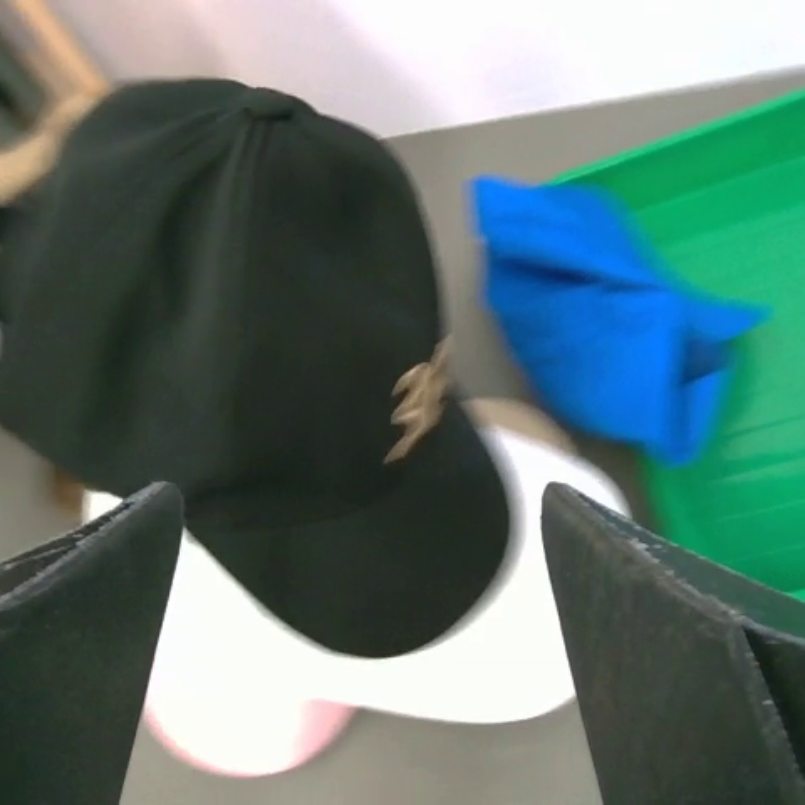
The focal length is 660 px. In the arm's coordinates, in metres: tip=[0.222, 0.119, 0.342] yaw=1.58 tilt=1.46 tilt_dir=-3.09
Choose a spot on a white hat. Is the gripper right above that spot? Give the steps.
White hat: pixel (512, 663)
Going straight down, the gripper lands at: (515, 674)
Error right in the image ≈ -0.001 m
Error up in the image ≈ 0.005 m
Image right, in the arm's axes = (cos(yaw), sin(yaw)) = (cos(1.58), sin(1.58)) = (-0.009, 1.000)
Image up, in the arm's axes = (-sin(yaw), cos(yaw)) = (-1.000, -0.009)
Move = error right * image right + error up * image up = -0.001 * (-0.009, 1.000) + 0.005 * (-1.000, -0.009) = (-0.005, -0.001) m
Goal = tip + move = (0.222, 0.119) + (-0.005, -0.001) = (0.217, 0.118) m
Length of the move = sqrt((-0.005)^2 + (-0.001)^2) = 0.005 m
Lined up (within 0.02 m)? 0.005 < 0.02, so yes
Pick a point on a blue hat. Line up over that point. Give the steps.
Blue hat: pixel (596, 311)
Going straight down, the gripper lands at: (515, 674)
Error right in the image ≈ 0.074 m
Error up in the image ≈ 0.204 m
Image right, in the arm's axes = (cos(yaw), sin(yaw)) = (cos(1.58), sin(1.58)) = (-0.009, 1.000)
Image up, in the arm's axes = (-sin(yaw), cos(yaw)) = (-1.000, -0.009)
Move = error right * image right + error up * image up = 0.074 * (-0.009, 1.000) + 0.204 * (-1.000, -0.009) = (-0.205, 0.072) m
Goal = tip + move = (0.222, 0.119) + (-0.205, 0.072) = (0.017, 0.191) m
Length of the move = sqrt((-0.205)^2 + 0.072^2) = 0.217 m
Already lined up (within 0.02 m)? 0.217 >= 0.02, so no
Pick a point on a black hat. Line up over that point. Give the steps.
Black hat: pixel (227, 319)
Going straight down, the gripper lands at: (515, 674)
Error right in the image ≈ -0.050 m
Error up in the image ≈ 0.074 m
Image right, in the arm's axes = (cos(yaw), sin(yaw)) = (cos(1.58), sin(1.58)) = (-0.009, 1.000)
Image up, in the arm's axes = (-sin(yaw), cos(yaw)) = (-1.000, -0.009)
Move = error right * image right + error up * image up = -0.050 * (-0.009, 1.000) + 0.074 * (-1.000, -0.009) = (-0.074, -0.051) m
Goal = tip + move = (0.222, 0.119) + (-0.074, -0.051) = (0.148, 0.068) m
Length of the move = sqrt((-0.074)^2 + (-0.051)^2) = 0.090 m
Already lined up (within 0.02 m)? 0.090 >= 0.02, so no
